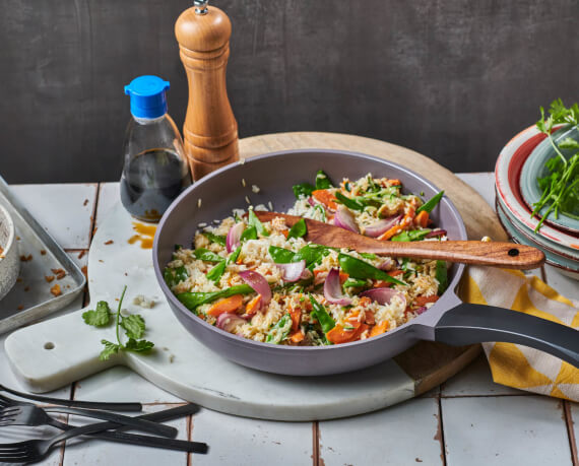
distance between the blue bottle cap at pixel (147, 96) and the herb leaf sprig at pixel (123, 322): 22 centimetres
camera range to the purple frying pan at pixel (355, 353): 98 centimetres
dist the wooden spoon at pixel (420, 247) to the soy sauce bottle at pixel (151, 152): 31 centimetres
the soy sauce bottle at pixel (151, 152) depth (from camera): 119 centimetres
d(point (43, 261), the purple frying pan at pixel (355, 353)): 37 centimetres
